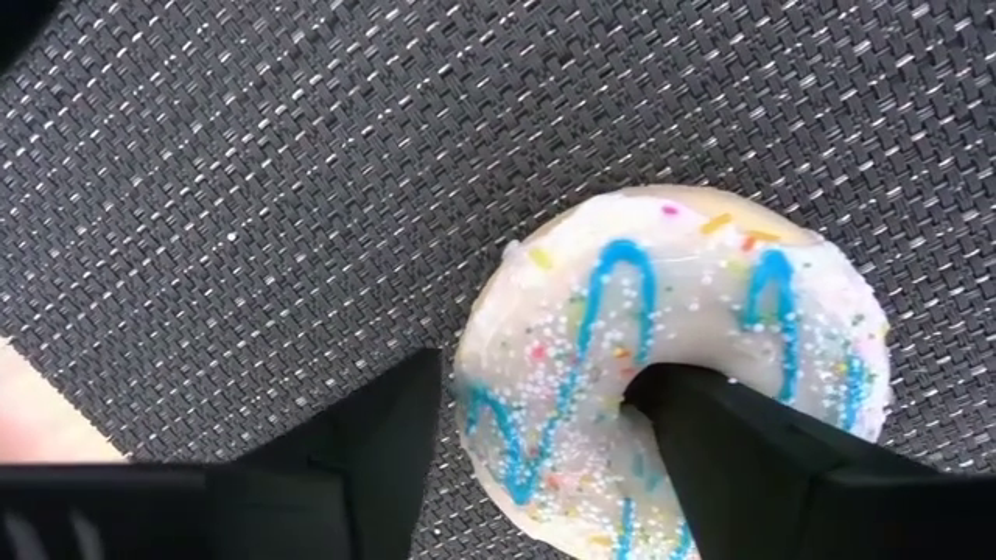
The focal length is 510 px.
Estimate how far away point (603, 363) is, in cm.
8.9
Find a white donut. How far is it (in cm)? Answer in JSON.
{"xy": [669, 274], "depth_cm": 8.5}
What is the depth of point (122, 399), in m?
0.14
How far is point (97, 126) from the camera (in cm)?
11.4
